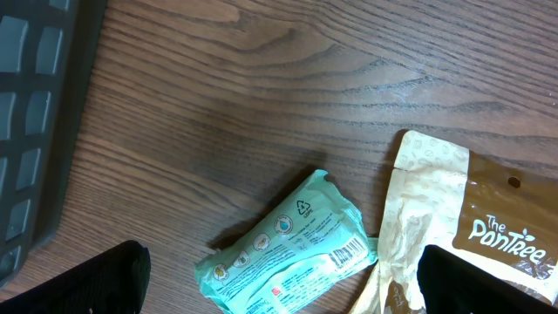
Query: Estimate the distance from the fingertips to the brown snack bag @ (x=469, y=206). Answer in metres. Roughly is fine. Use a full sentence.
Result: From the fingertips, the distance to the brown snack bag comes to 0.14 m.
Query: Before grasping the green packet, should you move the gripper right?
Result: yes
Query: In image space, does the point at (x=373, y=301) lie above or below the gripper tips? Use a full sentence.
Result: The point at (x=373, y=301) appears below the gripper tips in the frame.
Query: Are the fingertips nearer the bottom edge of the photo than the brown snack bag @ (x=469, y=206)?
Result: Yes.
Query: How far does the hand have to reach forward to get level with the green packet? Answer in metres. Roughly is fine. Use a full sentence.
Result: The fingertips would come level with the green packet after a forward move of 0.08 m.
